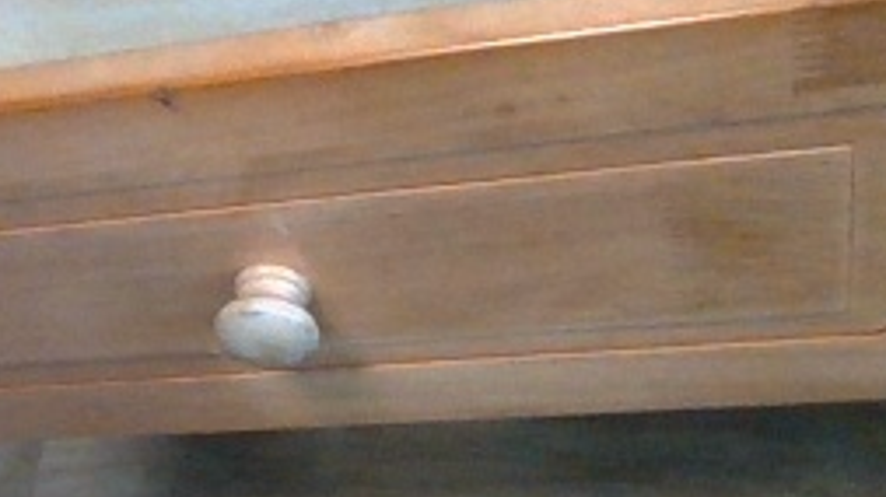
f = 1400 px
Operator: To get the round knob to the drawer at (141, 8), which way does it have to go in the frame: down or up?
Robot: up
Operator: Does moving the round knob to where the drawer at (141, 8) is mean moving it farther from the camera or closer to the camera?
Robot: farther
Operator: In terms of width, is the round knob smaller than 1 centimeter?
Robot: no
